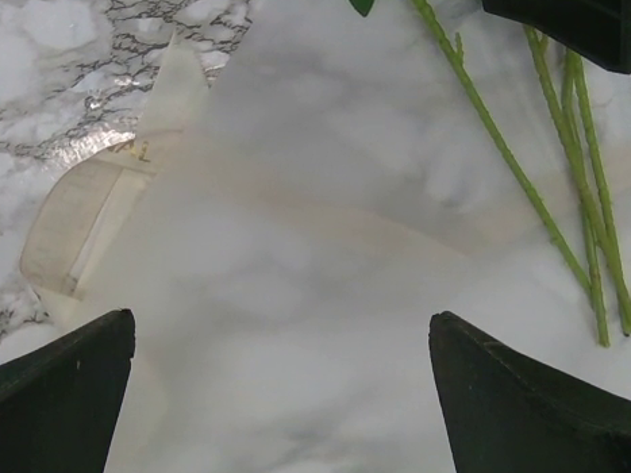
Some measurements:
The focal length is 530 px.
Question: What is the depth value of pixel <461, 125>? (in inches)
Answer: It's roughly 11.2 in from the lens.

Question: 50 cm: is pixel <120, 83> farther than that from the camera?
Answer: no

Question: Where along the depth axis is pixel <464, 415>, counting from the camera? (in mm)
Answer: Pixel <464, 415> sits about 118 mm away.

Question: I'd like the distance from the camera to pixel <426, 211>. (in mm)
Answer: That's 290 mm.

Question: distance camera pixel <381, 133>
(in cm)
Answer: It's about 27.8 cm away.

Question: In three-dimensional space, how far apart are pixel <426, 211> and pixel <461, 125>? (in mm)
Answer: About 49 mm apart.

